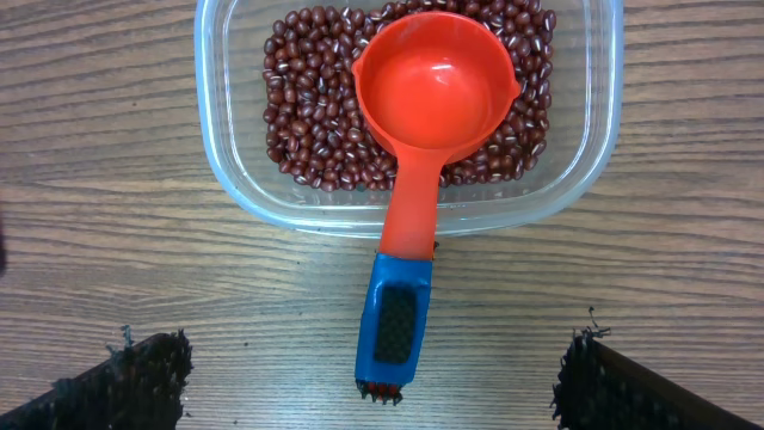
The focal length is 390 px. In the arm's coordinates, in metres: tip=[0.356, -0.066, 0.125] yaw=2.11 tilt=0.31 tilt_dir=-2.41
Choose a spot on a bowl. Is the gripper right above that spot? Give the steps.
Bowl: pixel (481, 207)
Where the gripper would land: (386, 299)
Error right in the image: about 0.037 m
Error up in the image: about 0.030 m
Image right, in the arm's axes = (cos(yaw), sin(yaw)) = (cos(2.11), sin(2.11)) = (-0.513, 0.858)
Image up, in the arm's axes = (-sin(yaw), cos(yaw)) = (-0.858, -0.513)
Move = error right * image right + error up * image up = 0.037 * (-0.513, 0.858) + 0.030 * (-0.858, -0.513) = (-0.045, 0.016) m
New position = tip + move = (0.356, -0.066) + (-0.045, 0.016) = (0.311, -0.050) m
Length of the move = sqrt((-0.045)^2 + 0.016^2) = 0.048 m
Lined up (within 0.02 m)? 0.048 >= 0.02, so no
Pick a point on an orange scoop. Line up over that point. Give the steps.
Orange scoop: pixel (433, 71)
Where the gripper would land: (386, 299)
Error right in the image: about 0.018 m
Error up in the image: about 0.089 m
Image right, in the arm's axes = (cos(yaw), sin(yaw)) = (cos(2.11), sin(2.11)) = (-0.513, 0.858)
Image up, in the arm's axes = (-sin(yaw), cos(yaw)) = (-0.858, -0.513)
Move = error right * image right + error up * image up = 0.018 * (-0.513, 0.858) + 0.089 * (-0.858, -0.513) = (-0.086, -0.030) m
New position = tip + move = (0.356, -0.066) + (-0.086, -0.030) = (0.270, -0.096) m
Length of the move = sqrt((-0.086)^2 + (-0.030)^2) = 0.091 m
Already lined up (within 0.02 m)? 0.091 >= 0.02, so no
